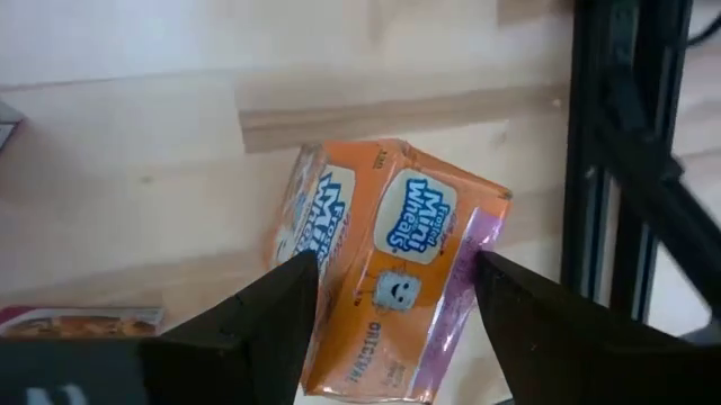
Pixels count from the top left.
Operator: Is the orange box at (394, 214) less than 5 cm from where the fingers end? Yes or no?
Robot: yes
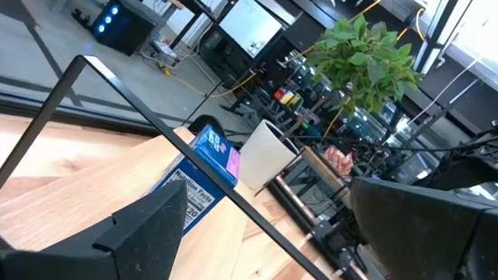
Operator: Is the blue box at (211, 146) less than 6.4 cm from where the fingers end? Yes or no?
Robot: no
